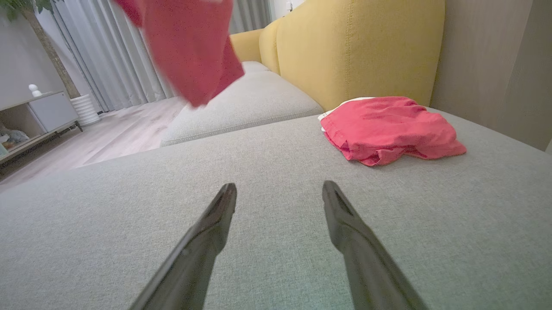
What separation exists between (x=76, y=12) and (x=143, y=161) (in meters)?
4.066

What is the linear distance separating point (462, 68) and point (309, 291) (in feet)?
2.362

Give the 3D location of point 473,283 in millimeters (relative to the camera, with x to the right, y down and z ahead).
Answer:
(156, 88, 161)

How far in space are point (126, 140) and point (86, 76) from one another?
7.498 feet

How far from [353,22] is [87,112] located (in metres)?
3.507

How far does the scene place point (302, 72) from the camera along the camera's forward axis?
3.144 feet

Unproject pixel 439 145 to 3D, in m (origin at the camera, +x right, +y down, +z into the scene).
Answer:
(0.206, -0.035, 0.266)

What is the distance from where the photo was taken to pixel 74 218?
285mm

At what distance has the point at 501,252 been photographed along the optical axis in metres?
0.175

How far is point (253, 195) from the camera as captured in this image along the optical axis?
265 mm

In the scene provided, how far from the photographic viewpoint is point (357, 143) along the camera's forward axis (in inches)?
11.14

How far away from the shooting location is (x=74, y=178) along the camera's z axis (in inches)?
15.99

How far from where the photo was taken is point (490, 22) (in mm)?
463

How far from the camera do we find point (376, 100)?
369mm

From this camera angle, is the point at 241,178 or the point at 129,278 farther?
the point at 241,178

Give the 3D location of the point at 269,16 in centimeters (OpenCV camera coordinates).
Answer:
(-9.9, -236.3, 317.7)

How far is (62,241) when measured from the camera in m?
0.251

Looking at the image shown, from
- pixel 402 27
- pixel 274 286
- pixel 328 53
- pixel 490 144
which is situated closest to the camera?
pixel 274 286

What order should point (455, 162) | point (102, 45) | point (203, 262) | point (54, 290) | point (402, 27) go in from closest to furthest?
point (203, 262), point (54, 290), point (455, 162), point (402, 27), point (102, 45)

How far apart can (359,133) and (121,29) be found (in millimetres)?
4056

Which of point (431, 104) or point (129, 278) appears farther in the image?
point (431, 104)

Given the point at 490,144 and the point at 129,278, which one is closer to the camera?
the point at 129,278

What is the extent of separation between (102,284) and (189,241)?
20.7 cm
